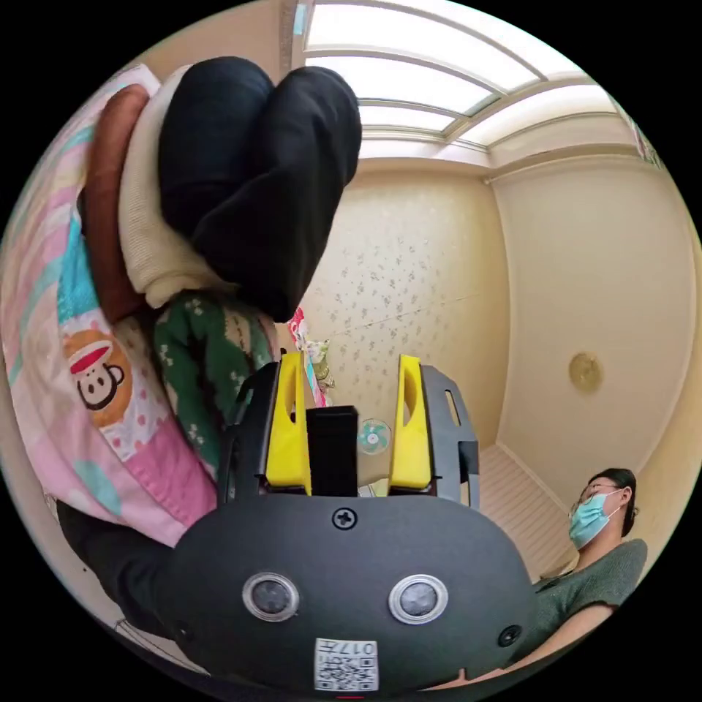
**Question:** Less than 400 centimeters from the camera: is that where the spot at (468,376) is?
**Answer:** Yep.

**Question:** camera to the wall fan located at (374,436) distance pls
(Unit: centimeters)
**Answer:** 188.1 centimeters.

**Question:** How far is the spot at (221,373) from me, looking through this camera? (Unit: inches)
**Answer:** 6.2 inches.

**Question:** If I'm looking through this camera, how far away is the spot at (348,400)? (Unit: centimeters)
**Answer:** 202.7 centimeters.

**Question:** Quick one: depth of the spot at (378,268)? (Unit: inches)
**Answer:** 65.5 inches.

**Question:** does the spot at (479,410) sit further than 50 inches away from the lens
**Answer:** Yep.

